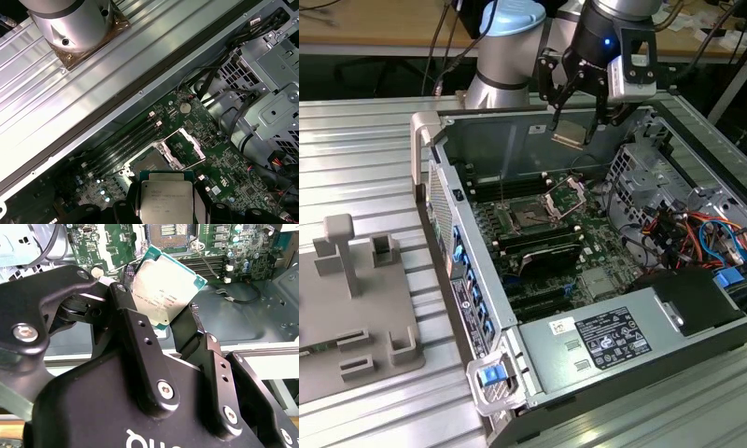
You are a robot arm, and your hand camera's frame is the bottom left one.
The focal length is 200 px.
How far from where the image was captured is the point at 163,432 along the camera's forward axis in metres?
0.064

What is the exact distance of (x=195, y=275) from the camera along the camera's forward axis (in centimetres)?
13.9

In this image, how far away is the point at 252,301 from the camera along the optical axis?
0.287 m

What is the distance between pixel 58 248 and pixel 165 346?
0.753 feet

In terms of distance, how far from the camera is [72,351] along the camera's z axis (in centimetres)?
23.9

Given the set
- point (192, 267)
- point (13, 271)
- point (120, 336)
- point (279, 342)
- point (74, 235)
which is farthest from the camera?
point (192, 267)

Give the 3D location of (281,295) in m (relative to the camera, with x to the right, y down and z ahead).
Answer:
(0.168, -0.051, 0.257)

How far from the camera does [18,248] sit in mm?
213

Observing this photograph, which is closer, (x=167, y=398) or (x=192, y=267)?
(x=167, y=398)

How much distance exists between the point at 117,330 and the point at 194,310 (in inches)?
2.96

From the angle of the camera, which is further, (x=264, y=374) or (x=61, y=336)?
(x=61, y=336)

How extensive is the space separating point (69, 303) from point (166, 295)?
0.070 meters

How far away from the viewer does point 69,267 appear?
0.102 meters

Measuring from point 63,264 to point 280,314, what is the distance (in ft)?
1.077

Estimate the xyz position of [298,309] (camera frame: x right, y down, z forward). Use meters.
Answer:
(0.169, -0.030, 0.229)

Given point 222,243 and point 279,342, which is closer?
point 279,342

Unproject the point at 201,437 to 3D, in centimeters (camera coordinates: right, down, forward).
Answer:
(1.8, 3.6, 7.0)

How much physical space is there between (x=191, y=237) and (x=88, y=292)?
0.228m

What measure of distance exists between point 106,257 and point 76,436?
0.801 feet

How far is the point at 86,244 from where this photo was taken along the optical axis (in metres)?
0.288

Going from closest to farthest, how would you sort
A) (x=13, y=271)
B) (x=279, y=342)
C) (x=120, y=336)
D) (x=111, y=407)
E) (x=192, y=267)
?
(x=111, y=407)
(x=120, y=336)
(x=279, y=342)
(x=13, y=271)
(x=192, y=267)

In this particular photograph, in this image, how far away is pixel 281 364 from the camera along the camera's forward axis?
23.5 centimetres

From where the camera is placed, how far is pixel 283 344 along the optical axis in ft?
0.709
